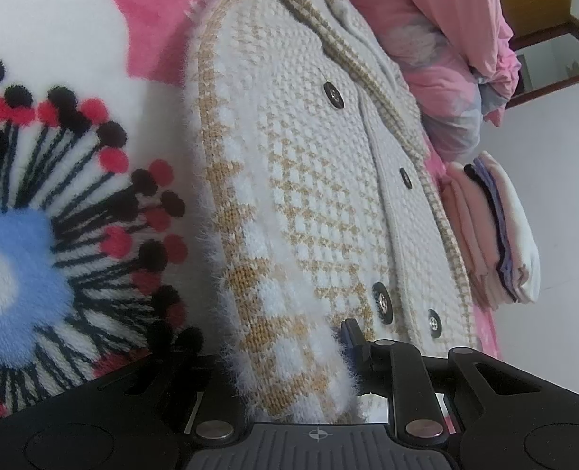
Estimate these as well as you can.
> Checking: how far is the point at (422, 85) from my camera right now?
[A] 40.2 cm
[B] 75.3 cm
B
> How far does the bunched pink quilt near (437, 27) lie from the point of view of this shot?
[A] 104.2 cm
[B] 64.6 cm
B
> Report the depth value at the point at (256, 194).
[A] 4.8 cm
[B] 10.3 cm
B
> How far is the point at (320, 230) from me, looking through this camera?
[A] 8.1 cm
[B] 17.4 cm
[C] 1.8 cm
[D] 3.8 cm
B
